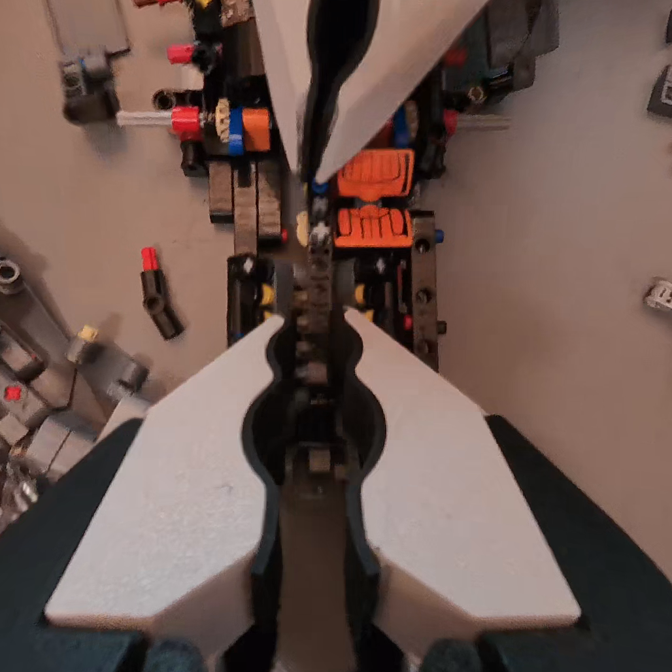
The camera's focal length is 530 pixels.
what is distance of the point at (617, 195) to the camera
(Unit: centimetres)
That's 20.5 centimetres.

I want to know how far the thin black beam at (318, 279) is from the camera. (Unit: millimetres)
Close to 155 millimetres.

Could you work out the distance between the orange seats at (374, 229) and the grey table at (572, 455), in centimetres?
Estimated: 11.2 centimetres.

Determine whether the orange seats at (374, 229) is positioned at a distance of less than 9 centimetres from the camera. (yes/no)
No.

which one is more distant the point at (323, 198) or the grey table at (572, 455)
The grey table at (572, 455) is more distant.

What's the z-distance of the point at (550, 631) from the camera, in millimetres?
Maybe 61 millimetres.

